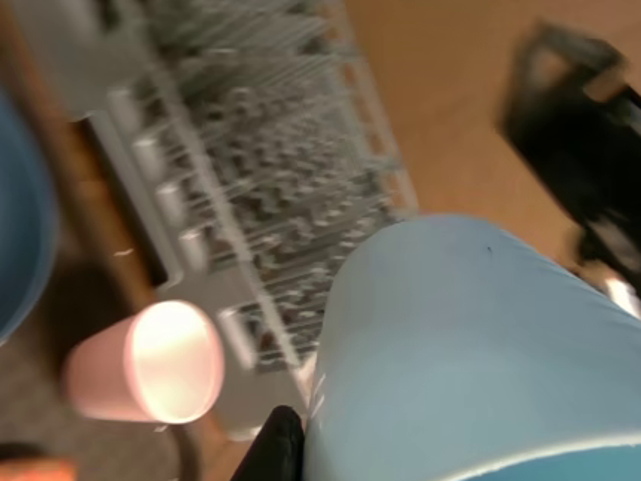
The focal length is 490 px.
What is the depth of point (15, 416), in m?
0.297
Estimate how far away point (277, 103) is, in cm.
64.4
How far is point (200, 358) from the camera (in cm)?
32.6
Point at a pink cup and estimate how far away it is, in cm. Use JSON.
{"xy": [146, 368], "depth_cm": 28.7}
